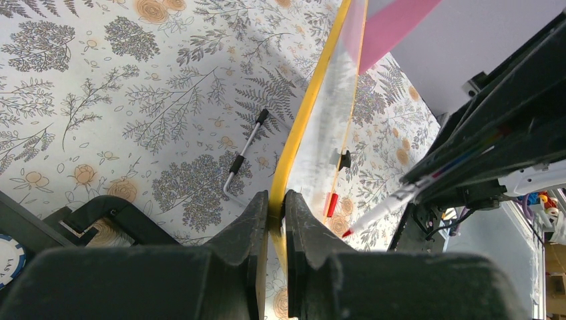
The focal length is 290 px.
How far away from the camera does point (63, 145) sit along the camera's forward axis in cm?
28.2

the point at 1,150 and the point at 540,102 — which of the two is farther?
the point at 1,150

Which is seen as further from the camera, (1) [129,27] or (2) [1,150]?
(1) [129,27]

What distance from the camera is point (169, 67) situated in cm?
37.2

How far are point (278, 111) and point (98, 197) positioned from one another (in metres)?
0.279

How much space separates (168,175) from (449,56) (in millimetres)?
748

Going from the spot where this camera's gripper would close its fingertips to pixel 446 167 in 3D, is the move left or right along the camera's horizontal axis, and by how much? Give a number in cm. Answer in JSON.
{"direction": "right", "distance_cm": 10.9}

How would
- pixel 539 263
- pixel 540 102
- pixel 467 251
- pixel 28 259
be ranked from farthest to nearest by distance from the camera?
pixel 539 263, pixel 467 251, pixel 28 259, pixel 540 102

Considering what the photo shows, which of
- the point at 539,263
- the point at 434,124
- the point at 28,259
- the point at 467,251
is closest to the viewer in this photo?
the point at 28,259

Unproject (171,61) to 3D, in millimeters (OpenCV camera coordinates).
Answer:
(-149, -135, 377)

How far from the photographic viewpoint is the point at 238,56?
44.5 centimetres

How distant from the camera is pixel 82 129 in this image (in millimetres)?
296

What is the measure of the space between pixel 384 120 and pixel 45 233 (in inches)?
23.18

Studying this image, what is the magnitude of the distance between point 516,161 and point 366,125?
427mm

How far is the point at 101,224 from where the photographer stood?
27.8 cm

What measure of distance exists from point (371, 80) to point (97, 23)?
519 mm

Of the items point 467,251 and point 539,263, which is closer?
point 467,251

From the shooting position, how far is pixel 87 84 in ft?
1.022

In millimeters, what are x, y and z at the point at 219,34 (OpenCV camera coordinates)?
(-99, -197, 436)

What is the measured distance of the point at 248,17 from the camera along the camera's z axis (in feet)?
1.581

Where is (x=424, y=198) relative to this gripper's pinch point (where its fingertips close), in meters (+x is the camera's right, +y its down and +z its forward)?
(0.096, 0.005, 0.042)

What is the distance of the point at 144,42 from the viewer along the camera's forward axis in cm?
36.4

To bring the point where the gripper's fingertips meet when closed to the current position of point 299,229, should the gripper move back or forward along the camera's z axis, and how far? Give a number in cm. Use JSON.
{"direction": "back", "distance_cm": 5.9}

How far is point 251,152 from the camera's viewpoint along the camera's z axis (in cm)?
40.7

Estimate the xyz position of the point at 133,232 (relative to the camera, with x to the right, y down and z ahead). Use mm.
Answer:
(-145, 67, 274)

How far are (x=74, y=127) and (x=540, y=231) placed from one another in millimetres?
1322

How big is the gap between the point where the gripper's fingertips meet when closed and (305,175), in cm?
3.4
